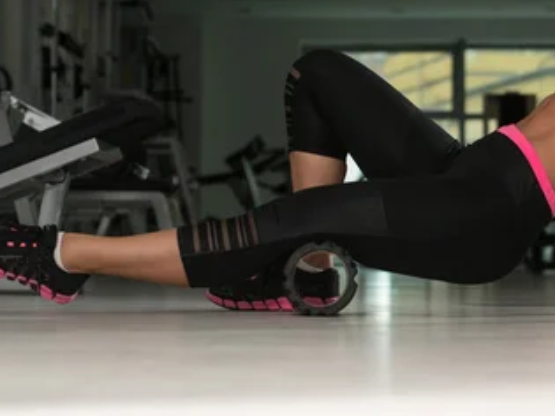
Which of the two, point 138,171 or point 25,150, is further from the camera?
point 138,171

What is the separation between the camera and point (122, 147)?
3.87 meters

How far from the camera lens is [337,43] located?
54.8 feet

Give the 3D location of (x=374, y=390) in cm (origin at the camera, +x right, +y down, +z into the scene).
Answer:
(9, 17, 133)

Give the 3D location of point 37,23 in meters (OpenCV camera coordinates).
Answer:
(-1.52, -1.17, 9.24)

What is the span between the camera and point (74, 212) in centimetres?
577

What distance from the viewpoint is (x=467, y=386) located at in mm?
1362

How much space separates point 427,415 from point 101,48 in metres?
11.0

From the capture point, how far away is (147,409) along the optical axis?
1.20m

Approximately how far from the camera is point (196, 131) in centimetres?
1662

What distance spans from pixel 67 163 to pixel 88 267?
4.53 feet

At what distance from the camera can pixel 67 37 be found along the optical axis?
914 cm

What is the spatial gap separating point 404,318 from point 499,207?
1.33 feet

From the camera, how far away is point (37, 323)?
2415mm

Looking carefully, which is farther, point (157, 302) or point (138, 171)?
point (138, 171)

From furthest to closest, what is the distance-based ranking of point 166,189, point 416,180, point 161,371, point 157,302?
1. point 166,189
2. point 157,302
3. point 416,180
4. point 161,371

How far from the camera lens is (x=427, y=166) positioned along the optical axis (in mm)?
2563

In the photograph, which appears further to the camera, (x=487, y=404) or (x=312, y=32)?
(x=312, y=32)

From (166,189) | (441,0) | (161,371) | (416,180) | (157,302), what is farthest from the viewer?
(441,0)

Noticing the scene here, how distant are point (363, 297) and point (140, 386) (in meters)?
2.43

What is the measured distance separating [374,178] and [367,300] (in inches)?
40.2

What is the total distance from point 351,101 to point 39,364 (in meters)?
1.12

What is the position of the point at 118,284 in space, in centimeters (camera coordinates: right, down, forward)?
(-54, 26, 497)
